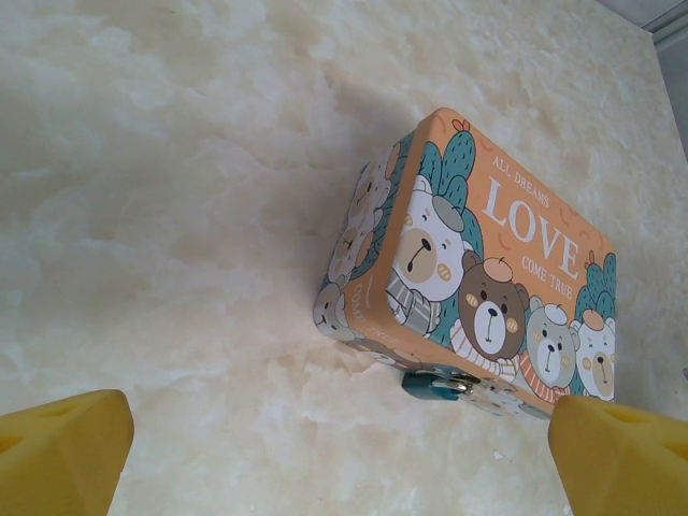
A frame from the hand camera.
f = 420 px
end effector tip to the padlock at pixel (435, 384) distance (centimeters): 16
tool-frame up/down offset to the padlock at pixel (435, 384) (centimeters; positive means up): -10
